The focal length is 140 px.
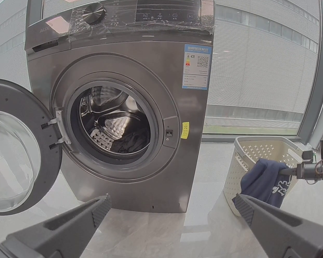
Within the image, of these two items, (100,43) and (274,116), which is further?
(274,116)

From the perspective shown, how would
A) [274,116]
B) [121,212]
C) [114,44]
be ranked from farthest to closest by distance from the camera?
[274,116], [121,212], [114,44]

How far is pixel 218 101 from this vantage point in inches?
44.34

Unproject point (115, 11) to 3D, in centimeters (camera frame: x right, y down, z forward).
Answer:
(-11.6, -28.4, 25.3)

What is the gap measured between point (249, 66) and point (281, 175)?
3.268ft

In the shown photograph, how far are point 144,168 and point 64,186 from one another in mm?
646

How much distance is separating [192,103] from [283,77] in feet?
4.422

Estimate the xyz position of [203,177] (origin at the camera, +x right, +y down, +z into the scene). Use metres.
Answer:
(0.269, 0.322, 0.830)

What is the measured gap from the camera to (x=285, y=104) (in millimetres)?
1081

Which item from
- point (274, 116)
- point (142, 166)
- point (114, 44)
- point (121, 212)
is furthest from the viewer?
point (274, 116)

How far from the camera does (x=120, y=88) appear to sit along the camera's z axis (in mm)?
348

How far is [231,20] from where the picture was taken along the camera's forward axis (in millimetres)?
812

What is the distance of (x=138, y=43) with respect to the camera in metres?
0.289

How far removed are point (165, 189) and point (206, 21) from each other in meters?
0.562

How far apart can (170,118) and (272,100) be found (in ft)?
4.311

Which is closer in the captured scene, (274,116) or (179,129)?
(179,129)

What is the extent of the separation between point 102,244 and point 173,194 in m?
0.397

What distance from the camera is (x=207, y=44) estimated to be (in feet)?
0.918

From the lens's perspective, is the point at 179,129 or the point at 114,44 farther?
the point at 179,129

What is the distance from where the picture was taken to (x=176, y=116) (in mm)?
374

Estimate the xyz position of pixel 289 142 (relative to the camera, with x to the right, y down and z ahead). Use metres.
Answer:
(0.710, 0.078, 0.555)

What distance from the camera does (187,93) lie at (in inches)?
13.30

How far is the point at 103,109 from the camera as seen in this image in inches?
27.63
